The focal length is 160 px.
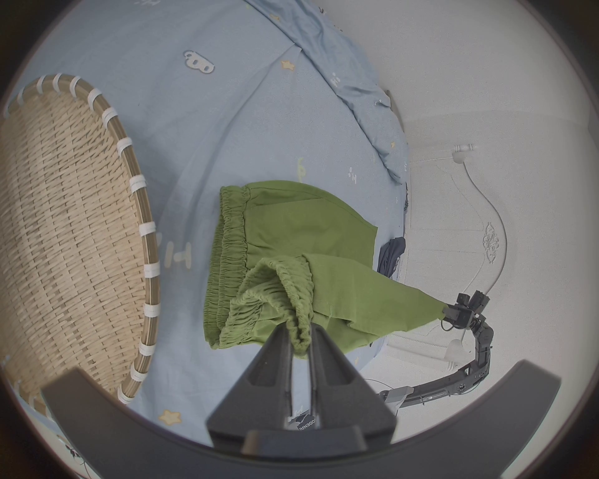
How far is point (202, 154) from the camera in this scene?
0.506 ft

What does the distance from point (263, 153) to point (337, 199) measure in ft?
0.617

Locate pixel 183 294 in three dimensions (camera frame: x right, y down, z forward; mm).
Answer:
(-126, 60, 147)

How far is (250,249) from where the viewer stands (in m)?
0.187

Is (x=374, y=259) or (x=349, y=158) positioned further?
(x=374, y=259)

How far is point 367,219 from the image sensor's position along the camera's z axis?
0.492 metres

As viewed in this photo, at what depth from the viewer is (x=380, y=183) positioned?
0.595m

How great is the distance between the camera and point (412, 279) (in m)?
0.842

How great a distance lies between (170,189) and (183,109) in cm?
9.9

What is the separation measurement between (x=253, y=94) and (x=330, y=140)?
0.205 meters

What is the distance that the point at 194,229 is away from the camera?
6.18 inches

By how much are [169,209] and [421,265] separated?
1124mm

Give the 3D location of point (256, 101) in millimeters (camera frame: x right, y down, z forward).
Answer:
(-66, -211, 196)

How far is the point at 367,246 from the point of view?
1.594 feet

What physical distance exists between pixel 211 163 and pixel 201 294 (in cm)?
15.2

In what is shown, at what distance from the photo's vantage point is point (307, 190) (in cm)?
26.6

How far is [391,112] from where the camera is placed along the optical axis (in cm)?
55.7

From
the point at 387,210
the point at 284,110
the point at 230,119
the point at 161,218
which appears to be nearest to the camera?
the point at 161,218

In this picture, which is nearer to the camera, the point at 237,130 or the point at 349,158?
the point at 237,130

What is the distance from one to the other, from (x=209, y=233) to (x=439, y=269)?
109.0 cm

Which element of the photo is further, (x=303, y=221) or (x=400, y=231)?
(x=400, y=231)

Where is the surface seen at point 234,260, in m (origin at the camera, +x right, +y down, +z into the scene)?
(-0.072, 0.023, 0.170)

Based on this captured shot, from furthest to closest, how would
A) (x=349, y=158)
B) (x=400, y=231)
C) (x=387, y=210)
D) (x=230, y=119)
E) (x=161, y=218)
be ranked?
1. (x=400, y=231)
2. (x=387, y=210)
3. (x=349, y=158)
4. (x=230, y=119)
5. (x=161, y=218)
